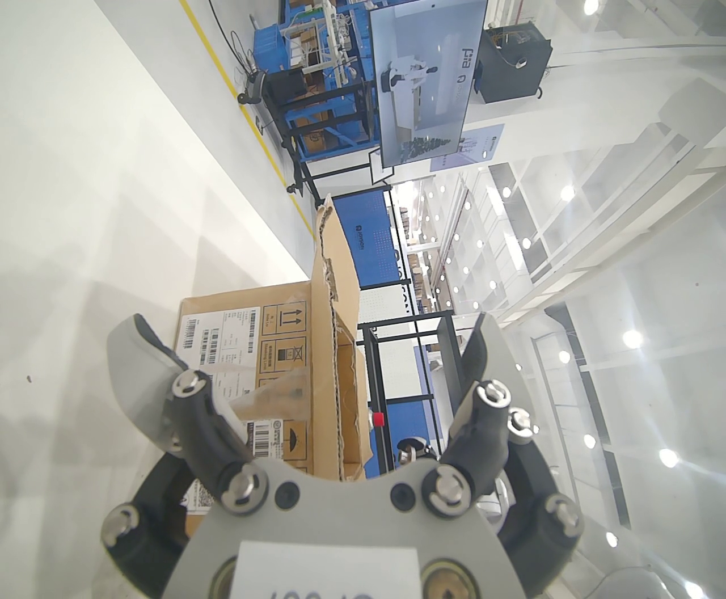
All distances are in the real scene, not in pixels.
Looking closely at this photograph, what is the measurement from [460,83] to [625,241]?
11.635 feet

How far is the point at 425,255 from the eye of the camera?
560.6 centimetres

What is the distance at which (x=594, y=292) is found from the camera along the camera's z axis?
13.751ft

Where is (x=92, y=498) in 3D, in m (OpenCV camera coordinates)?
(-0.187, 0.143, 0.181)

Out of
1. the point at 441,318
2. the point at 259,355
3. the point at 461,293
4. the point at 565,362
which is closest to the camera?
the point at 259,355

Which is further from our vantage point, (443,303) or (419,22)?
(443,303)

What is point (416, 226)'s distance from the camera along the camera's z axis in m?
5.437

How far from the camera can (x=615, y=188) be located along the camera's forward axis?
3.468 m

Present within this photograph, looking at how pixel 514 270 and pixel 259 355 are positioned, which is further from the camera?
pixel 514 270

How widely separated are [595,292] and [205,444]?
5.747m

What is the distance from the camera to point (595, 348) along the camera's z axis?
411.9 cm

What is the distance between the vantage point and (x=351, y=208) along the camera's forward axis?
3.839 meters

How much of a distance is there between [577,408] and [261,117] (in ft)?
19.903

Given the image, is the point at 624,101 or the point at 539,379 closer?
the point at 624,101

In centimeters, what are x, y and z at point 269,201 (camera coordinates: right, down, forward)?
(-66.1, -88.5, 230.8)

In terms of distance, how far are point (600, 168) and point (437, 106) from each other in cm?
306.0

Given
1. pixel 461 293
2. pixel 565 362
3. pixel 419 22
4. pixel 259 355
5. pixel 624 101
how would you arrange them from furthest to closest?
pixel 461 293 > pixel 565 362 > pixel 624 101 > pixel 419 22 > pixel 259 355

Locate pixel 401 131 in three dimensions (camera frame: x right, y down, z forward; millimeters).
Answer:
(519, -1650, 2539)

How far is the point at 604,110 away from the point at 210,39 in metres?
4.109

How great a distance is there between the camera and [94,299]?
0.691ft

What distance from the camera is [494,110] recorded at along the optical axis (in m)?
2.959

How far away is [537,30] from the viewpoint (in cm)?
254.1

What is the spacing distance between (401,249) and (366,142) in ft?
4.386
